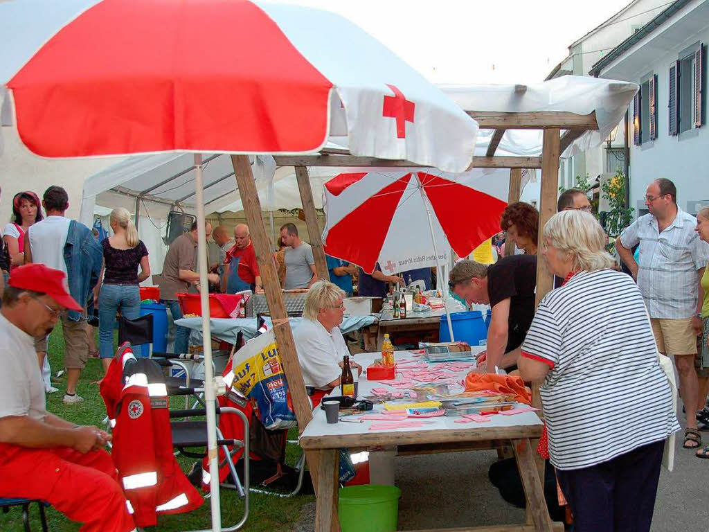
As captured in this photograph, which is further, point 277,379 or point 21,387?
point 277,379

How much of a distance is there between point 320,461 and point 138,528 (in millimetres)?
1008

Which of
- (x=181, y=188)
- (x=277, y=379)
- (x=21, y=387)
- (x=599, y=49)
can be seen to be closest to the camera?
(x=21, y=387)

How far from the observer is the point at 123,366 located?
13.5 ft

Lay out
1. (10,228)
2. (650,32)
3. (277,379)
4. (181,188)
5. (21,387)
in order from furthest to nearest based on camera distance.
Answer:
1. (650,32)
2. (181,188)
3. (10,228)
4. (277,379)
5. (21,387)

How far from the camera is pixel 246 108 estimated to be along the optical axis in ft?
7.64

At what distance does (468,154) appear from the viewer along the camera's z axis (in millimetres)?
3049

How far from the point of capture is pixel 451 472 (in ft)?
18.7

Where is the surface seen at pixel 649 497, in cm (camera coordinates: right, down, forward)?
(122, 96, 311)

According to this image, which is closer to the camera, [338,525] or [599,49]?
[338,525]

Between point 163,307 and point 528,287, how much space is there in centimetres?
544

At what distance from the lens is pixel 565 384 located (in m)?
3.02

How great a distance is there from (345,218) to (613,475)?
539 centimetres

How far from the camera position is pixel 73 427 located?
3.76 meters

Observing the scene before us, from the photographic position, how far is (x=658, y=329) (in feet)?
20.8

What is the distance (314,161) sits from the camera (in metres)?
5.73

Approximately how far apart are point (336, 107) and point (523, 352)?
4.22 ft

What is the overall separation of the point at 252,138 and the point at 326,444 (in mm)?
1664

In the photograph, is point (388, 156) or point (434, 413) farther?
point (434, 413)

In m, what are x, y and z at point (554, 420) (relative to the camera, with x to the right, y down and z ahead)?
(0.82, 0.63, 3.07)

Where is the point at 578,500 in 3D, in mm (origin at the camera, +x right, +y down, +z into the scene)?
(908, 950, 3041)

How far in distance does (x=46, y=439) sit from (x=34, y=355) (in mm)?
399

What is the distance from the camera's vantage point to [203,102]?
229cm
